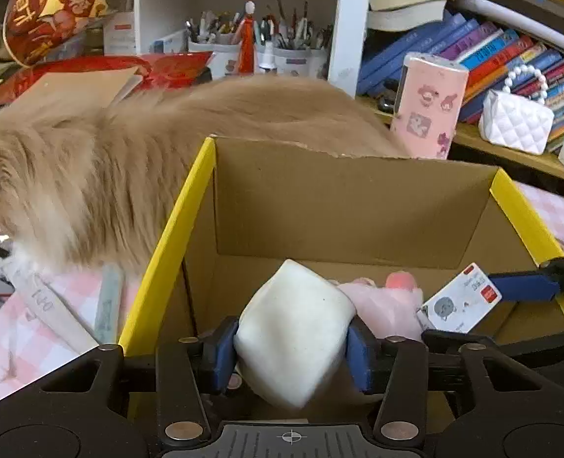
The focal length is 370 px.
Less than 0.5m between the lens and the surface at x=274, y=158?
Yes
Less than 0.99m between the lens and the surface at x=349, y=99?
Yes
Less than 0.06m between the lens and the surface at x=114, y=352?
No
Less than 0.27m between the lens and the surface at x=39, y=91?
No
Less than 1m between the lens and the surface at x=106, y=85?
Yes
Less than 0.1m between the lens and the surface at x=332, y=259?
No
